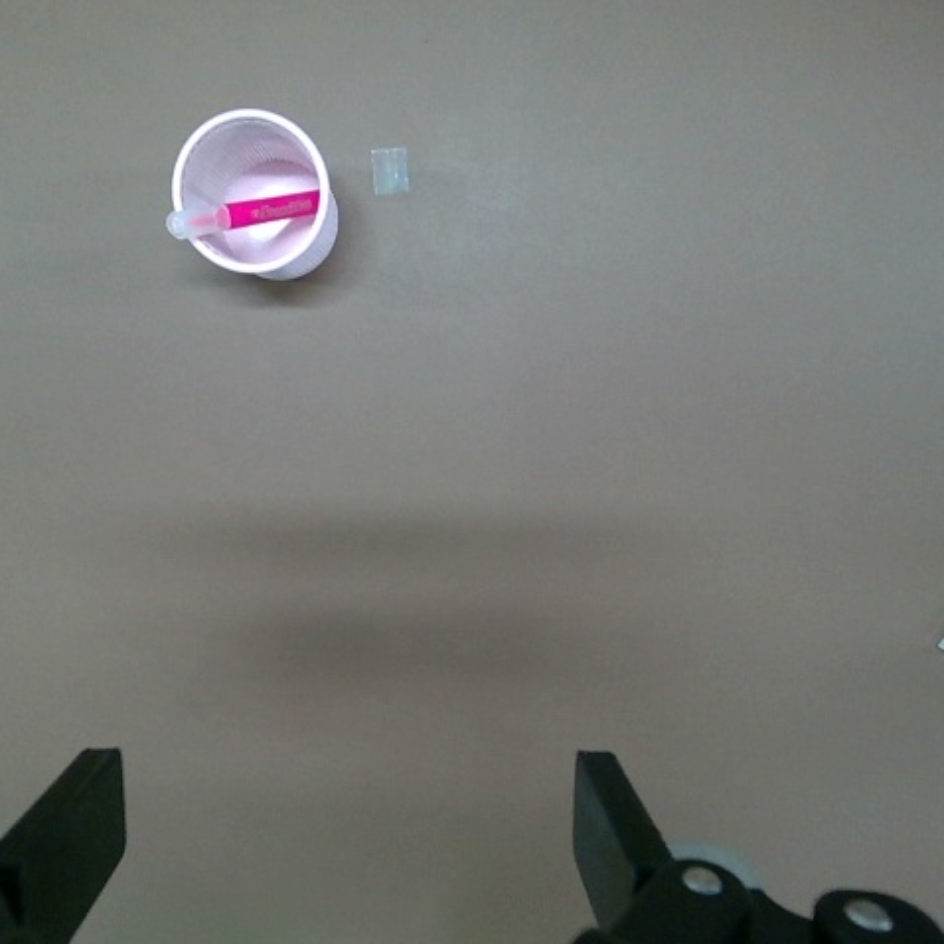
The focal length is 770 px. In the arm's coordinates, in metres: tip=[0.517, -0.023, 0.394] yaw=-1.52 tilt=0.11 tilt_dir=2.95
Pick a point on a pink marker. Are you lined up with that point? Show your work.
Pink marker: at (194, 222)
Spot straight below the gripper: (401, 456)
Gap right in the picture ≈ -0.110 m
Gap up in the picture ≈ 0.153 m
Picture right, in the arm's axes = (cos(yaw), sin(yaw)) = (cos(-1.52), sin(-1.52)) = (0.051, -0.999)
Picture up, in the arm's axes = (-sin(yaw), cos(yaw)) = (0.999, 0.051)
Move = gap right × picture right + gap up × picture up = -0.110 × (0.051, -0.999) + 0.153 × (0.999, 0.051) = (0.147, 0.118) m
Target = tip + move = (0.517, -0.023) + (0.147, 0.118) = (0.664, 0.095) m
Length of the move = √(0.147² + 0.118²) = 0.189 m
Lined up (within 0.02 m)? 0.189 ≥ 0.02, so no
